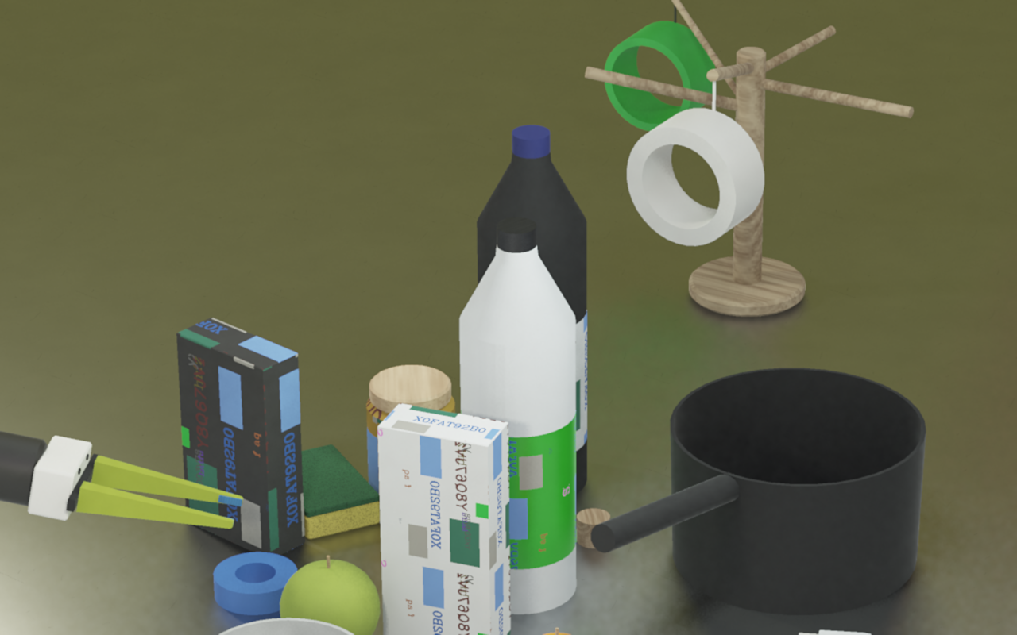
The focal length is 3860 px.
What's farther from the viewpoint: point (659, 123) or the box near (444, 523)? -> point (659, 123)
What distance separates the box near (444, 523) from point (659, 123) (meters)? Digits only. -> 0.8
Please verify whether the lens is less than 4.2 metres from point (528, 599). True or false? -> true
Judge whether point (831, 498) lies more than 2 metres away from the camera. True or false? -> true
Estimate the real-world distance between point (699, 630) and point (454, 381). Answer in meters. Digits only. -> 0.5
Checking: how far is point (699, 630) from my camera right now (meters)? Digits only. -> 3.0
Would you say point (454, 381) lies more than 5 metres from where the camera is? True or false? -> false
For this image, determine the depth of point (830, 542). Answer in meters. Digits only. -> 2.9
